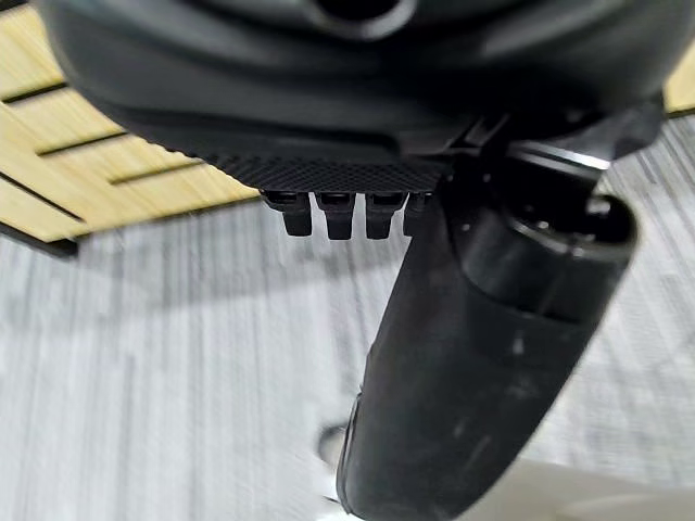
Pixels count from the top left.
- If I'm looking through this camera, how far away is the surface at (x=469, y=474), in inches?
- roughly 3.1 inches
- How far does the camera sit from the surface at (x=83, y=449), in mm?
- roughly 611 millimetres
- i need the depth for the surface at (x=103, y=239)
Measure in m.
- roughly 0.759 metres
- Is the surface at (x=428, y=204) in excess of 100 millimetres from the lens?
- no
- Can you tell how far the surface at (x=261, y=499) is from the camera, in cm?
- roughly 55.0 centimetres
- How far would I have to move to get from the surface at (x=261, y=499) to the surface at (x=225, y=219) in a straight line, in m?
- roughly 0.549 metres
